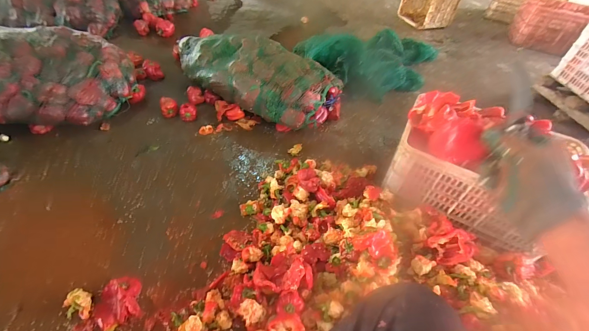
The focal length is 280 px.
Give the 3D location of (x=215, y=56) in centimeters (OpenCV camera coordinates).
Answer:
(-35.8, -49.7, 127.9)

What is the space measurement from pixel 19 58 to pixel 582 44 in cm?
247.6

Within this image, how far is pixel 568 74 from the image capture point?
4.634 feet

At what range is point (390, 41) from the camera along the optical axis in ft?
5.70

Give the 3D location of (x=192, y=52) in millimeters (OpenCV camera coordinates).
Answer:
(-473, -522, 1300)

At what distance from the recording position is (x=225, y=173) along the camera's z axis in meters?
1.06

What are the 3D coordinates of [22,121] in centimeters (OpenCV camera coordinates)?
(-103.0, -16.5, 106.6)

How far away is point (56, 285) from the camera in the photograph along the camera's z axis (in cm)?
76.7

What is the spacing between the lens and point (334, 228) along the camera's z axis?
2.763ft

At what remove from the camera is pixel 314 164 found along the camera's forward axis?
3.397 ft

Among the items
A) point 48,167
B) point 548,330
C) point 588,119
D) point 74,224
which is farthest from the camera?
point 588,119

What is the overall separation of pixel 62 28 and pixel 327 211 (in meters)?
1.36

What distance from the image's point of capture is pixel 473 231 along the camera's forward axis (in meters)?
0.86

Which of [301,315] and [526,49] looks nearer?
[301,315]

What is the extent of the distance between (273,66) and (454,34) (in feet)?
5.57

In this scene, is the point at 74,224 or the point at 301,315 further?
the point at 74,224

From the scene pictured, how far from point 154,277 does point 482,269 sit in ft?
2.96

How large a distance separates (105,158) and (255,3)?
1.97 m

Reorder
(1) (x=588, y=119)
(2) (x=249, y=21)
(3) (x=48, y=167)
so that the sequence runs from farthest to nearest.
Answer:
(2) (x=249, y=21) > (1) (x=588, y=119) > (3) (x=48, y=167)

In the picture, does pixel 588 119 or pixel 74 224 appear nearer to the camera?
pixel 74 224

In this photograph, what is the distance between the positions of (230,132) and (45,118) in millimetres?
693

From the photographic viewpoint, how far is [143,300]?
2.422ft

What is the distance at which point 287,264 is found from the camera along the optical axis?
2.520ft
